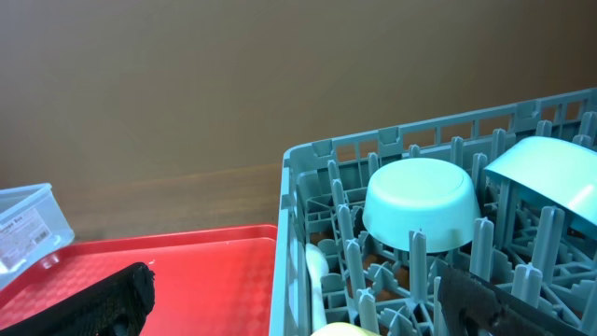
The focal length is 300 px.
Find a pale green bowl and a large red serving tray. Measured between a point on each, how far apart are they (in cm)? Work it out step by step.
Pale green bowl: at (419, 204), depth ≈ 27.2 cm
Large red serving tray: at (169, 272), depth ≈ 39.8 cm
Offset across the image ≈ 29.7 cm
Depth offset = 39.8 - 27.2 = 12.6 cm
Distance = √(offset across the image² + depth offset²) = √(29.7² + 12.6²) = 32.3 cm
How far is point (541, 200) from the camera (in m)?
0.29
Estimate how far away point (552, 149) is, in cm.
24.3
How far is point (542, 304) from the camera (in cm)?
24.0
